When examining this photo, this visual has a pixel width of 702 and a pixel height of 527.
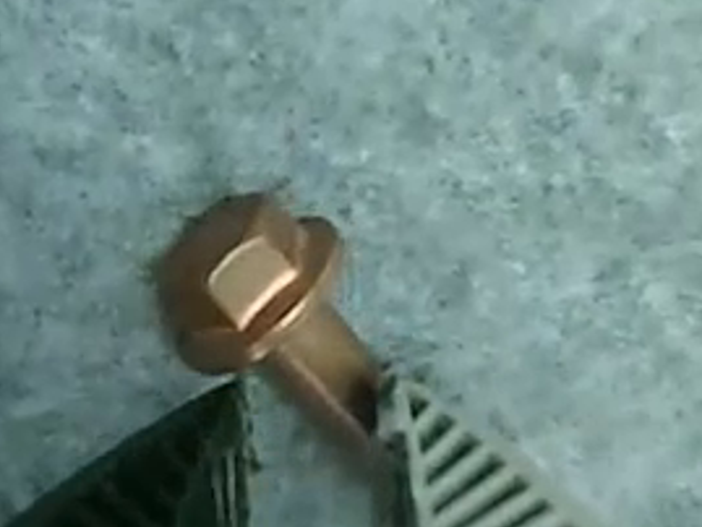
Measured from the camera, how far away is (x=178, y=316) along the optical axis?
125 mm

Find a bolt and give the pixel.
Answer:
[254, 285]

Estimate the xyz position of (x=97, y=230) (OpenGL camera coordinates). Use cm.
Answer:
(-2.7, 0.4, -12.5)

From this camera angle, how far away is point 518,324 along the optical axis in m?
0.13

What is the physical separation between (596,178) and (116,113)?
1.98 inches

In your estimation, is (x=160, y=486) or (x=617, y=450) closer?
(x=160, y=486)

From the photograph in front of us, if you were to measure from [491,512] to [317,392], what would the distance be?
31 mm

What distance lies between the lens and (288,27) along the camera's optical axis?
0.381 ft

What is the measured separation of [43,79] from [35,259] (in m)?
0.02

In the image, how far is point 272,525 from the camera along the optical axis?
0.14 m

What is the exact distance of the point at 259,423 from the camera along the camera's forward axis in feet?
0.45

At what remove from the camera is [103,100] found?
11.9cm

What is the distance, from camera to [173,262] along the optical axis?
4.91 inches

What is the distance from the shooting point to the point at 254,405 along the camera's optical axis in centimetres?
13.5

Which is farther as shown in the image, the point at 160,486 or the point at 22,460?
the point at 22,460

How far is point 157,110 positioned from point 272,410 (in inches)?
1.50

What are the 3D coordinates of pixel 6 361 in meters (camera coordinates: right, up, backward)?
(-0.039, -0.011, -0.132)
